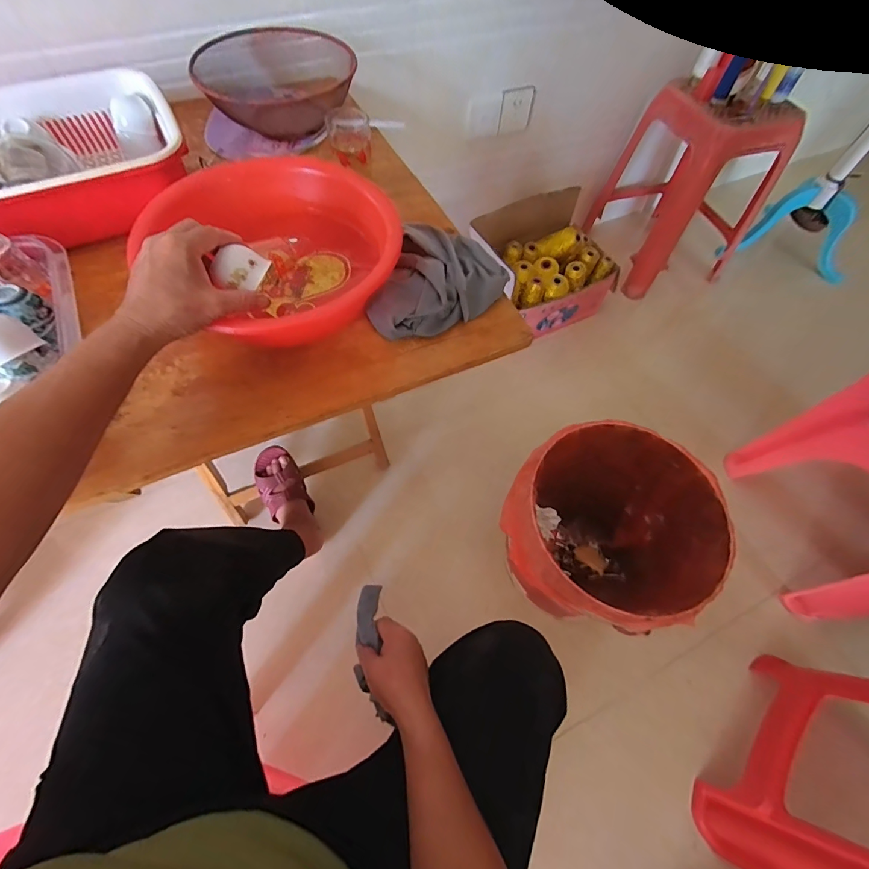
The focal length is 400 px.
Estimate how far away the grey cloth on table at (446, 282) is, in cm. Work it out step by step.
Endpoints: (374, 296), (505, 296)
Actual span ≈ 15.7 cm
Span in pixels = 505 - 374 = 131 px
Depth = focal length · actual span / span in pixels = 400 · 15.7 / 131 = 47.9 cm
